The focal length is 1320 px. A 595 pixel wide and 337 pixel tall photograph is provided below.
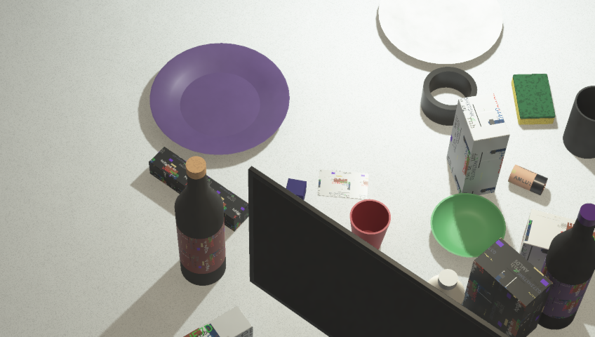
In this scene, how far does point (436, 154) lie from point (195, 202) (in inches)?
20.88

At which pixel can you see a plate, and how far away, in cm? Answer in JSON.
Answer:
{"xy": [219, 98], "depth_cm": 238.7}

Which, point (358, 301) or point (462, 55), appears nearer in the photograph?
point (358, 301)

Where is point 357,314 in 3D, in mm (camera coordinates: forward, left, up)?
(1902, -87, -211)

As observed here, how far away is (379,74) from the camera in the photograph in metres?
2.432

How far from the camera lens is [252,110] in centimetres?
237.3

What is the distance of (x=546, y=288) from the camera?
79.32 inches

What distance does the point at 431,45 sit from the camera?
2.468 metres

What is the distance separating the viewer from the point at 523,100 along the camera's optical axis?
7.786 ft

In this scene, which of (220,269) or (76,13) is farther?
(76,13)

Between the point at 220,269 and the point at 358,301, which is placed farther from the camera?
the point at 220,269

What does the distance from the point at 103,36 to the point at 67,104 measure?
0.552ft

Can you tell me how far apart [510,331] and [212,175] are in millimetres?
585

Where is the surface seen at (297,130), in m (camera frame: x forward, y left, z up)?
(2.355, 0.001, 0.067)

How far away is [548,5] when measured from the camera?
253.5 cm

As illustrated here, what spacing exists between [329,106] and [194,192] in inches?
18.95

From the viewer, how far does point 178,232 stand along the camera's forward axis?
2073mm

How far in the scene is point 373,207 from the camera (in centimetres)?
219.1

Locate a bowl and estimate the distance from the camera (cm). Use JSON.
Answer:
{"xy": [467, 224], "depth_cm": 224.9}
